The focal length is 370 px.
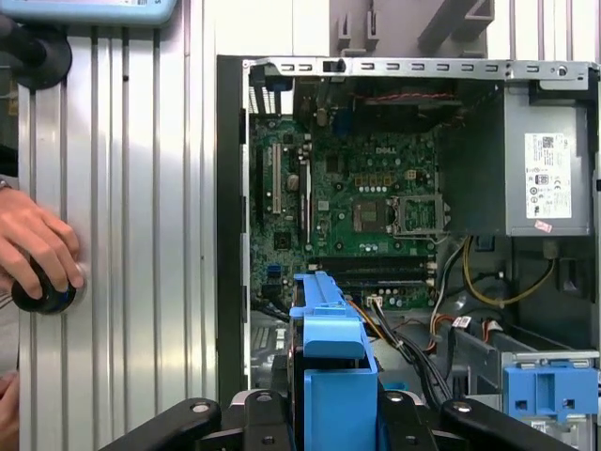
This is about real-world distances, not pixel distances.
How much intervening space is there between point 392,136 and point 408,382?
32.3 cm

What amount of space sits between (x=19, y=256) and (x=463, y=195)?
1.631 ft

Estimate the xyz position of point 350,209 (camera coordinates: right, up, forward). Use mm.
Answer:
(66, 26, 473)

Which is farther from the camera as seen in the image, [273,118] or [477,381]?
[273,118]

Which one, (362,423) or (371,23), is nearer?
(362,423)

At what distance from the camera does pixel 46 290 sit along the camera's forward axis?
0.428 meters

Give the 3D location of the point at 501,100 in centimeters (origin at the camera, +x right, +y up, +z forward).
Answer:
(18.8, 12.0, 34.1)

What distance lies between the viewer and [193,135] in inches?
19.19

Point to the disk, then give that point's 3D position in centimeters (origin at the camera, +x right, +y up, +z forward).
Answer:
(330,367), at (1.0, -4.3, 11.5)

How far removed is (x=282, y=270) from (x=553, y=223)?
291mm

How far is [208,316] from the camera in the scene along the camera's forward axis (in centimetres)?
48.8

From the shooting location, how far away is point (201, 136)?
488 millimetres

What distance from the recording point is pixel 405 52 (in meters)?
0.491

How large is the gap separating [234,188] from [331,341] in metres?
0.222

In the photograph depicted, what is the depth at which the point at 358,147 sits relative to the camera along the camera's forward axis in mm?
475

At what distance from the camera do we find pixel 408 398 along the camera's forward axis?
0.116m

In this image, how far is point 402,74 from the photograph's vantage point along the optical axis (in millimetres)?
318

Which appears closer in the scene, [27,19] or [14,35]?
[14,35]
